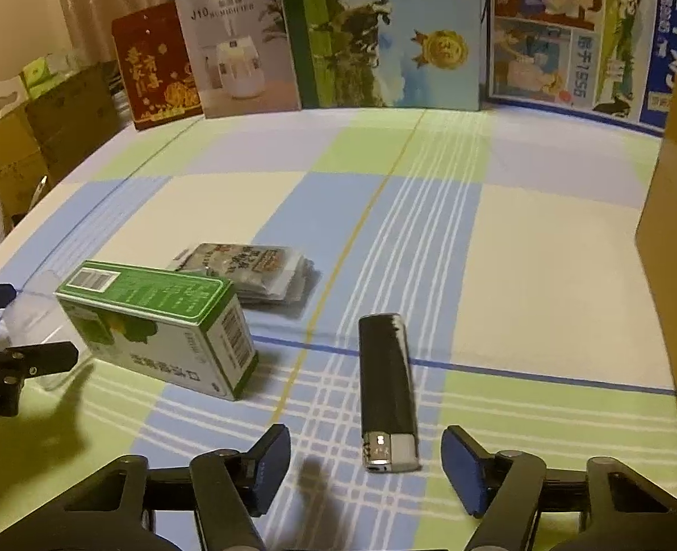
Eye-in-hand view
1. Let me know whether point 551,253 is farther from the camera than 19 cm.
Yes.
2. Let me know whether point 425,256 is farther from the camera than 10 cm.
Yes.
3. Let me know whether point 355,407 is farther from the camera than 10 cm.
Yes.
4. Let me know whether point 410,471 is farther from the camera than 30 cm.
No.
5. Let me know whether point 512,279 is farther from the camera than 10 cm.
Yes.
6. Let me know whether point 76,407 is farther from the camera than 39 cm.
No.
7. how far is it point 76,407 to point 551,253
31.3 cm.
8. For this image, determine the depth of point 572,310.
21.6 cm.
